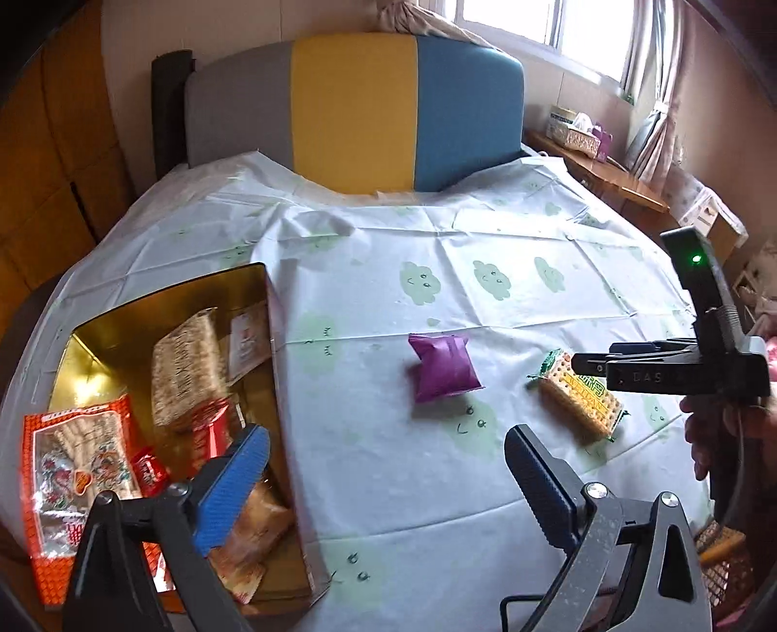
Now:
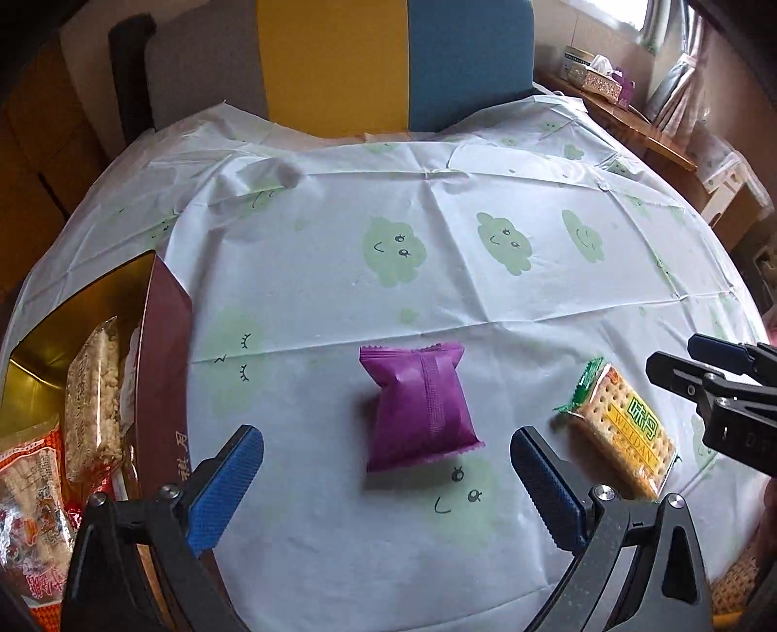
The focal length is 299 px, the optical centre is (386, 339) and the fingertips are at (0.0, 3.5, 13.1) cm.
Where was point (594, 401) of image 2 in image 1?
[553, 370]
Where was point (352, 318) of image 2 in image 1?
[397, 322]
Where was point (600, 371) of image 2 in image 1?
[558, 355]
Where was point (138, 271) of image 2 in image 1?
[228, 280]
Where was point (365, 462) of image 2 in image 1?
[412, 402]
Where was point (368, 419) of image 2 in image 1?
[414, 377]
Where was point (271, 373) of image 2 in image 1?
[346, 351]
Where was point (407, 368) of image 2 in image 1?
[439, 342]
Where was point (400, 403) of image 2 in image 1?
[436, 359]
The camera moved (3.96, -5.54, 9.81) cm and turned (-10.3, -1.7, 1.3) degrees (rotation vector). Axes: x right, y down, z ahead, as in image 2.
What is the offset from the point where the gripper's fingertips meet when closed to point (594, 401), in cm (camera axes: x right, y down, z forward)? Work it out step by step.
Same point in image 1: (553, 370)
Lens distortion: too large to triangulate
Estimated depth ~ 14.2 cm
Right of the camera ~ 12.2 cm
Down from the camera ~ 3.7 cm
From the fingertips = (right, down, depth) - fingertips = (12.2, 3.7, 14.2) - (0.0, 3.5, 13.1) = (12.2, 0.2, 1.1) cm
Between the fingers? no
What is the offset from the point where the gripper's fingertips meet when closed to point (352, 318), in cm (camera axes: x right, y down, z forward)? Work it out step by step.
Same point in image 1: (397, 322)
Lens distortion: small
Corrected for the turn = (397, 322) rotated by (10.3, 1.7, -1.3) degrees = (405, 266)
Disparity in x = 405 - 352 = 53 px
Pixels from centre = 405 - 386 = 19 px
Depth = (focal length * move right - pixels from centre * move ahead) / disparity = (299 * 3.96 - 19 * 9.81) / 53 = (1184.04 - 186.39) / 53 = 997.65 / 53 = 18.8 cm
Right of the camera = (x - centre x) * depth / focal length = (352 - 386) * 18.8 / 299 = -2.1 cm
Down from the camera = (y - centre y) * depth / focal length = (318 - 339) * 18.8 / 299 = -1.3 cm
From the fingertips = (right, down, depth) - fingertips = (-2.1, -1.3, 18.8) - (0.0, 3.5, 13.1) = (-2.1, -4.8, 5.7) cm
Between the fingers? no
